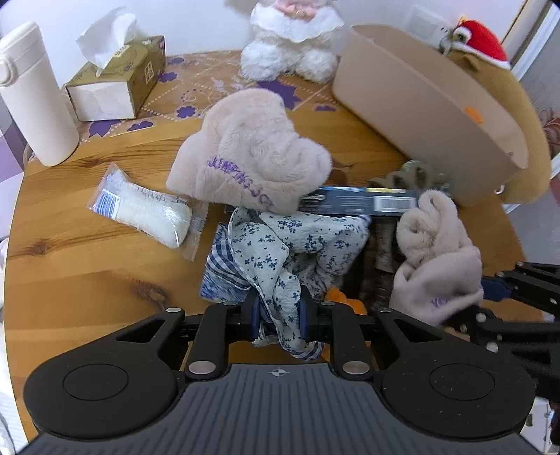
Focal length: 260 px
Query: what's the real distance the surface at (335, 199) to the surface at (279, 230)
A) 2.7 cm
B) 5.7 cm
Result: B)
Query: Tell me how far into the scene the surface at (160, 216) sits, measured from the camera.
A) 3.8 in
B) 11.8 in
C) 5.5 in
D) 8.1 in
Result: D)
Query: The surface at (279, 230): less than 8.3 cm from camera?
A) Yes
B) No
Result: B)
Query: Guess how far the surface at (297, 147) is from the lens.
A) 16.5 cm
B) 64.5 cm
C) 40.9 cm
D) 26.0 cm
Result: A)
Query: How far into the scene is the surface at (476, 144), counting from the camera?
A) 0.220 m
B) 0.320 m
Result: A)
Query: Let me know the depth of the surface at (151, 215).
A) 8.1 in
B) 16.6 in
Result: A)
